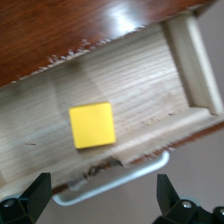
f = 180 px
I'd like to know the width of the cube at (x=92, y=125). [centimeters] 5.1 centimeters
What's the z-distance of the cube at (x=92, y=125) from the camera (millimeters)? Looks like 218 millimeters.
